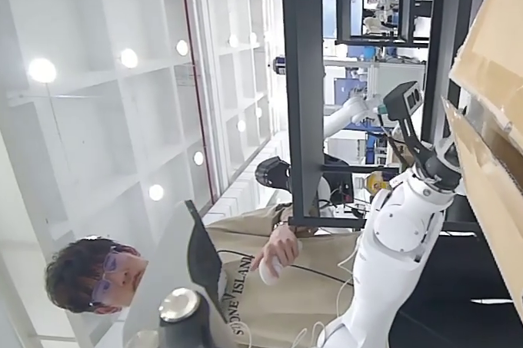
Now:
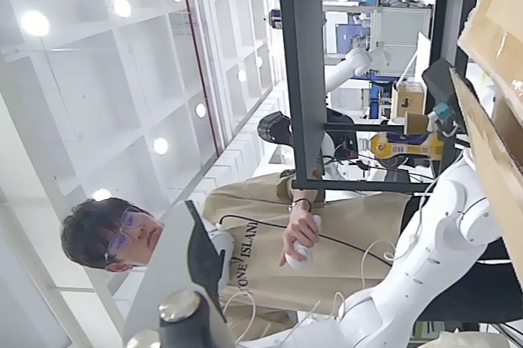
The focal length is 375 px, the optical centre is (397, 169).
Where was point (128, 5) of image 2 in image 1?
[135, 57]
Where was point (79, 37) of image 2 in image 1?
[84, 85]
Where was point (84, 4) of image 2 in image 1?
[92, 54]
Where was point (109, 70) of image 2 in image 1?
[111, 117]
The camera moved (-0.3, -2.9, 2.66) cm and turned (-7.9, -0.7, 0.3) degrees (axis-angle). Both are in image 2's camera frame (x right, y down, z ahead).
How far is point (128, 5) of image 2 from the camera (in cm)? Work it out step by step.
Same point in image 1: (135, 57)
Lens distortion: too large to triangulate
Estimated depth ≈ 393.4 cm
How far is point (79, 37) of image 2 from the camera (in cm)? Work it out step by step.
Same point in image 1: (84, 85)
Lens distortion: too large to triangulate
Estimated depth ≈ 340.8 cm
